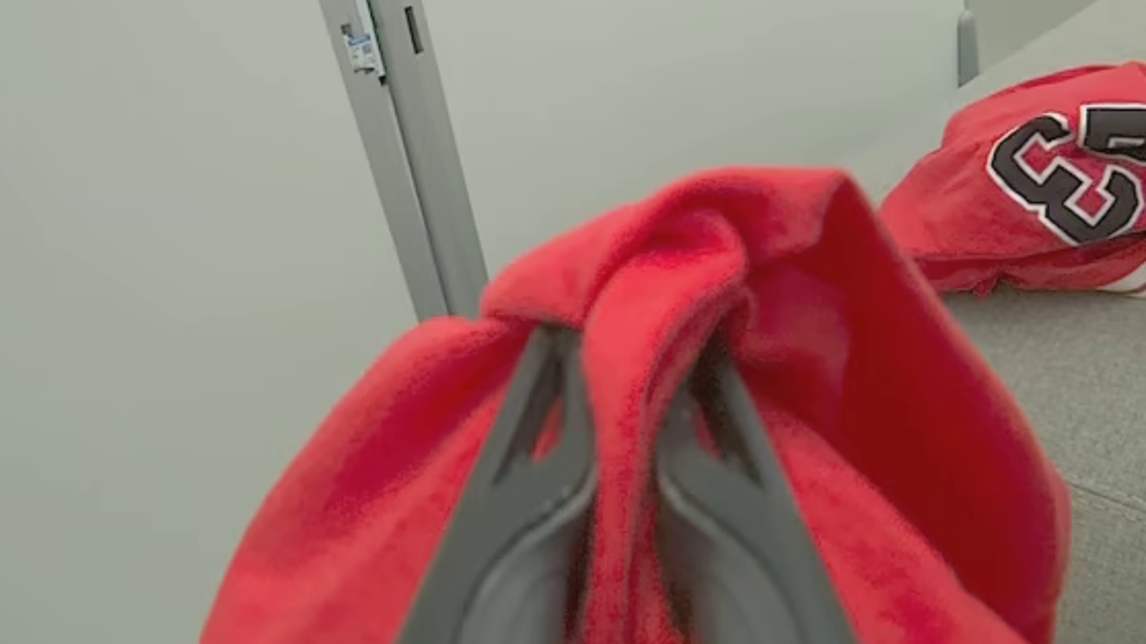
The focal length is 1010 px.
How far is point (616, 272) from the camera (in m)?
0.090
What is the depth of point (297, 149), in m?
0.703
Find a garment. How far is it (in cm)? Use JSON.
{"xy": [1083, 182], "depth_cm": 45.3}
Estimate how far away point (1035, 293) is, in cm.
50.3
